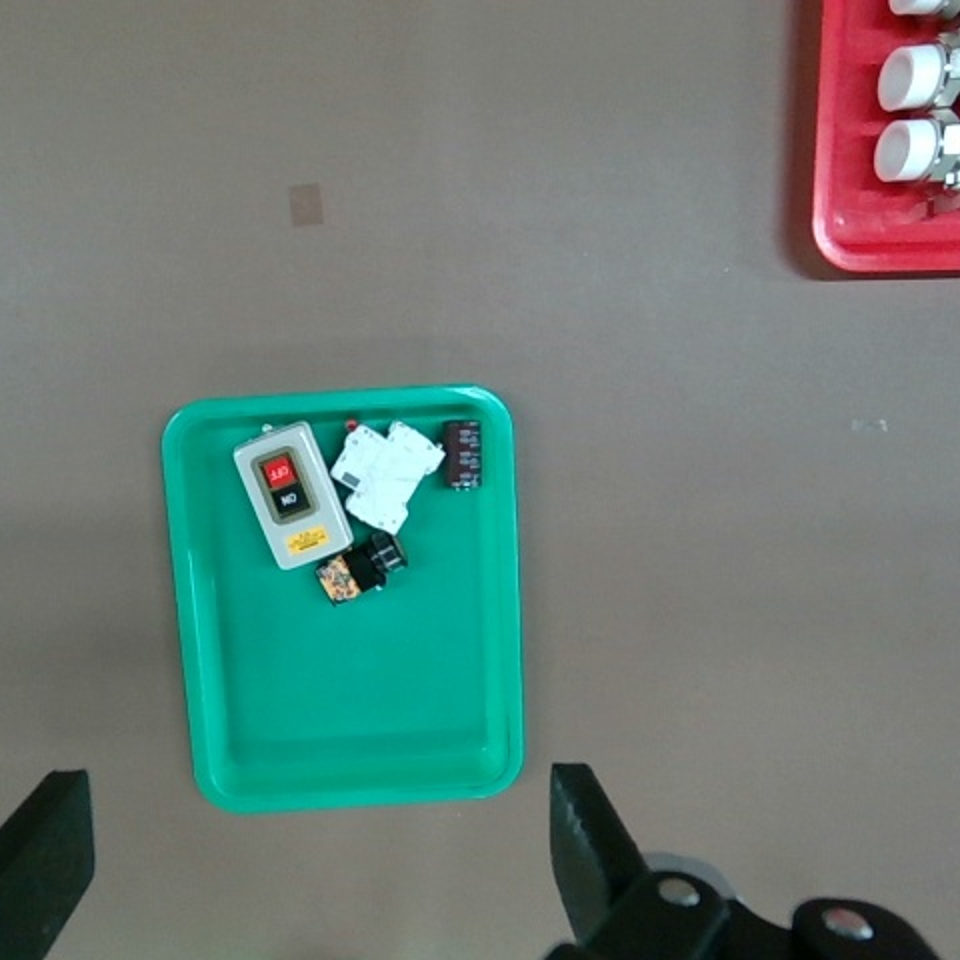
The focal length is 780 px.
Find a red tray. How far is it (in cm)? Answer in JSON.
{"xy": [873, 229], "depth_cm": 58.5}
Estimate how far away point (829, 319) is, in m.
0.600
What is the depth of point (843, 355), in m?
0.605
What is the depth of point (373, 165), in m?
0.576
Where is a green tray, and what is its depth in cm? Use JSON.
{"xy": [383, 699], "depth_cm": 64.0}
